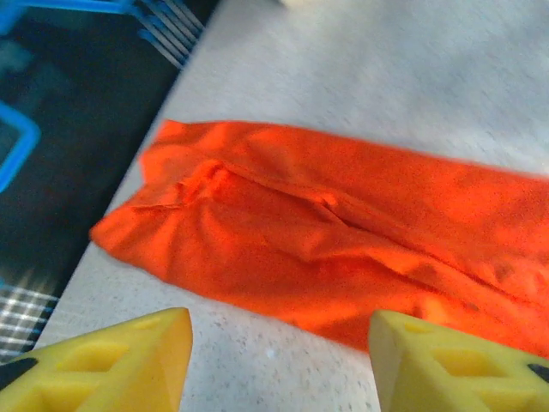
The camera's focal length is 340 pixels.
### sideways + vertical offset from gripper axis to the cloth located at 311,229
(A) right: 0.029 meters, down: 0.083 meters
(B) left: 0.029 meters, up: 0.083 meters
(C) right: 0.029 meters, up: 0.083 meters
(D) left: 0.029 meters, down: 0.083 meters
A

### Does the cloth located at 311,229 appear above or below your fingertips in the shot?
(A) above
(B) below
A

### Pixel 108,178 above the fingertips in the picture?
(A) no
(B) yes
B

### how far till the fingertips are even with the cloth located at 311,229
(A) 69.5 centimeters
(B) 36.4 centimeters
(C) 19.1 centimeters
C

